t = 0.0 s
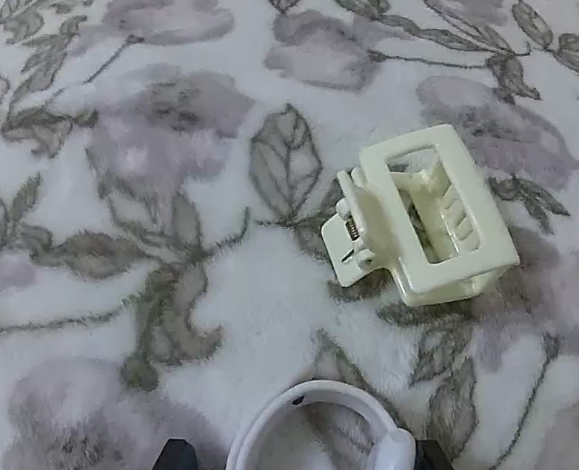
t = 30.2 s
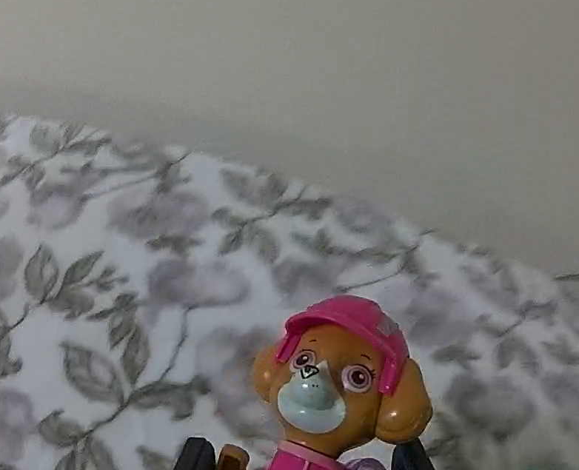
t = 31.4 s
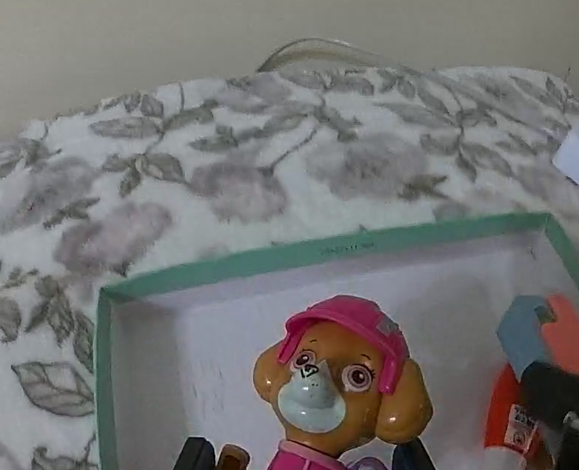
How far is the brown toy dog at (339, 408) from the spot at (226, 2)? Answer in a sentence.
The estimated distance from the spot at (226, 2) to the brown toy dog at (339, 408) is 34.8cm.
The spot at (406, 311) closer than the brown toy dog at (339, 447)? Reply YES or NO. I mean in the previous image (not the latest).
NO
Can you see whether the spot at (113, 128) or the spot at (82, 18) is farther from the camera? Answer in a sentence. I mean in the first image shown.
Between the spot at (113, 128) and the spot at (82, 18), the more distant from the lens is the spot at (82, 18).
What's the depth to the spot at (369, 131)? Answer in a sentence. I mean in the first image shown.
Along the camera's viewing axis, the spot at (369, 131) is 17.1cm out.
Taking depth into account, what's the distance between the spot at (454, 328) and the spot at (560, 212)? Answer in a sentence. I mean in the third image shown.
Between the spot at (454, 328) and the spot at (560, 212), the distance is 13.2cm.
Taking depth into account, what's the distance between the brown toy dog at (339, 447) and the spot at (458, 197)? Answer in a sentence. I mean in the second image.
From the brown toy dog at (339, 447) to the spot at (458, 197) it is 34.6cm.
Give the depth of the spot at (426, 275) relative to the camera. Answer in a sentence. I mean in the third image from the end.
The estimated depth of the spot at (426, 275) from the camera is 12.0cm.
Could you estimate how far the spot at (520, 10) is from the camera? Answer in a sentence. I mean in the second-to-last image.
The z-distance from the camera to the spot at (520, 10) is 29.5cm.
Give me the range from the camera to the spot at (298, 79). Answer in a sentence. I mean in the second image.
The spot at (298, 79) lies at roughly 38.1cm from the camera.
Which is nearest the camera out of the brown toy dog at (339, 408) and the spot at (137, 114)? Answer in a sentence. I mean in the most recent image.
When the brown toy dog at (339, 408) and the spot at (137, 114) are compared by distance to the camera, the closer is the brown toy dog at (339, 408).
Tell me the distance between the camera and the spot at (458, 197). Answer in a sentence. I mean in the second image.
The range from the camera to the spot at (458, 197) is 40.2cm.
